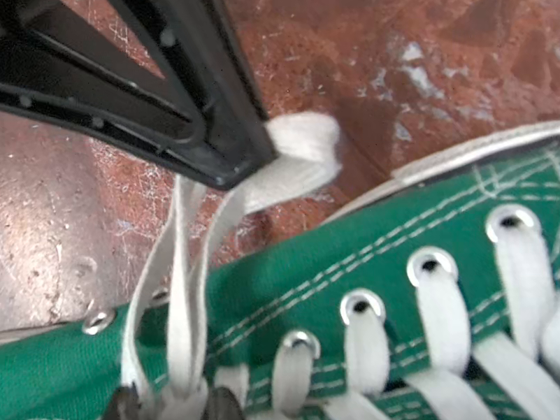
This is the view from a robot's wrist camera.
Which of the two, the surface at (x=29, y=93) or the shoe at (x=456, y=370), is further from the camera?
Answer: the shoe at (x=456, y=370)
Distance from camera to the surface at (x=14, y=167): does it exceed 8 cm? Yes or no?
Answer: yes
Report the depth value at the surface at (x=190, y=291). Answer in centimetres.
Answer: 9.8 cm
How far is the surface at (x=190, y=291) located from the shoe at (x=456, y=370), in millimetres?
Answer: 56 mm
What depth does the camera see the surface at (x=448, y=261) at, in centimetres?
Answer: 11.8 cm
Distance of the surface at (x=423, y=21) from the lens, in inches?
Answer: 6.5 in
